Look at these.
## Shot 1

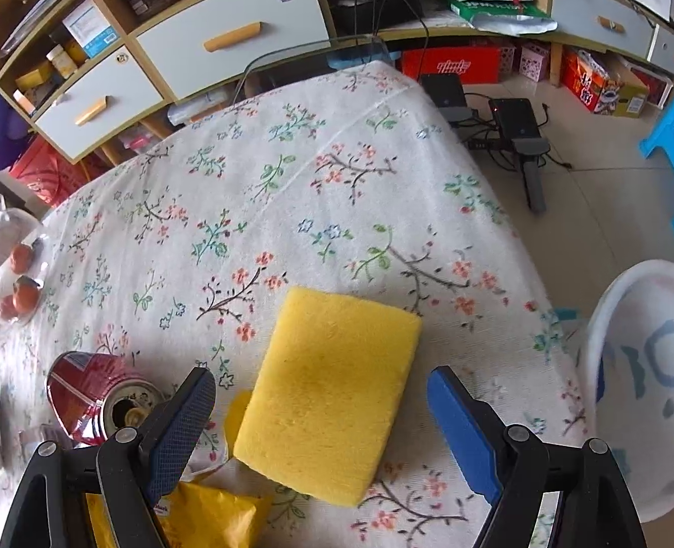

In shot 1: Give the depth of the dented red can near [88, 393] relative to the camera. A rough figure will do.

14 cm.

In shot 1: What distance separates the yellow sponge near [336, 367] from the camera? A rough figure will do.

12 cm.

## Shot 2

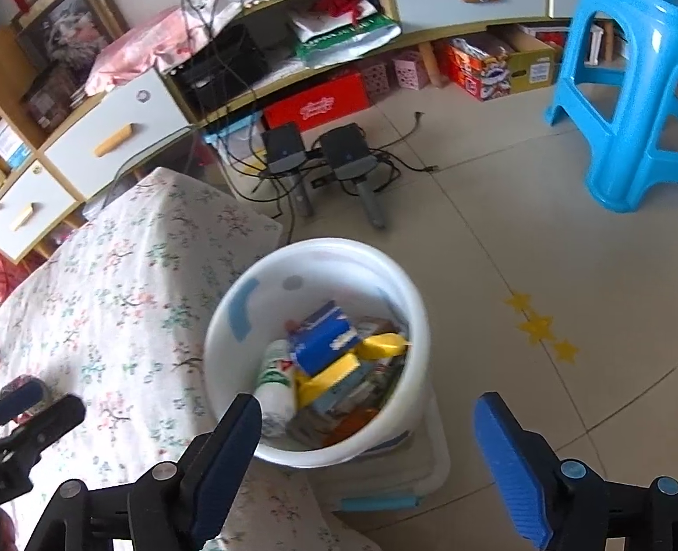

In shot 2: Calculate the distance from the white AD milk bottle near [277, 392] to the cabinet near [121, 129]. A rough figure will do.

77 cm.

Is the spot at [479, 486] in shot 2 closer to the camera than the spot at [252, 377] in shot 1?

No.

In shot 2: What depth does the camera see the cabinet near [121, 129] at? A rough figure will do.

69 cm.

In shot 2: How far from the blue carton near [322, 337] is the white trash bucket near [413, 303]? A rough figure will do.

9 cm.

